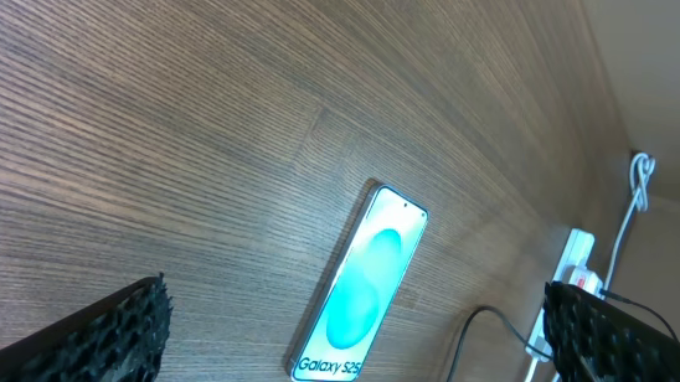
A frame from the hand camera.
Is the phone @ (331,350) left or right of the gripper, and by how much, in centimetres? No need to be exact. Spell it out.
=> Two centimetres to the left
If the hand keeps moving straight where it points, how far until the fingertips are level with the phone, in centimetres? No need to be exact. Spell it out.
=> Thirteen centimetres
